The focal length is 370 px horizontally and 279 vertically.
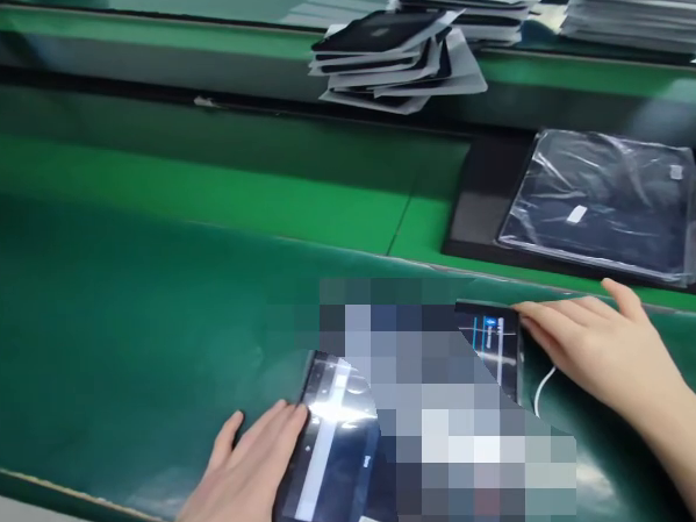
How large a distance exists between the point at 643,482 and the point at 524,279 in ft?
0.758

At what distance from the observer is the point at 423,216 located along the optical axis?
0.442m

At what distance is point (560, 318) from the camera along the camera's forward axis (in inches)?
10.85

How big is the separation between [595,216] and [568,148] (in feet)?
0.461

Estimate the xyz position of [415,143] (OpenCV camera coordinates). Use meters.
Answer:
(0.090, -0.204, 0.546)

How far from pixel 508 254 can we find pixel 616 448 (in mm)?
234

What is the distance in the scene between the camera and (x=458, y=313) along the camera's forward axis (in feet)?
1.038

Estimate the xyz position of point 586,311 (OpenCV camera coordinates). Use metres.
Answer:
(0.179, 0.052, 0.278)

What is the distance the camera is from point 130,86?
686 mm

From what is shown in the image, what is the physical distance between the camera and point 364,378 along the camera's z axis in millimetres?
274

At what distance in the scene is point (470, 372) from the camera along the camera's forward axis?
277 millimetres

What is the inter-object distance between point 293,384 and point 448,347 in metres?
0.137

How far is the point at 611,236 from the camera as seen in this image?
0.372m

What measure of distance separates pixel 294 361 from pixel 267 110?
529 millimetres

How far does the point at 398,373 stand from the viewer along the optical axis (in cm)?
27.6

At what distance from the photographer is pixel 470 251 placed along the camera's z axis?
38.8cm

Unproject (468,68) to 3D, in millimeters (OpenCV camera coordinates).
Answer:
(168, -349, 594)
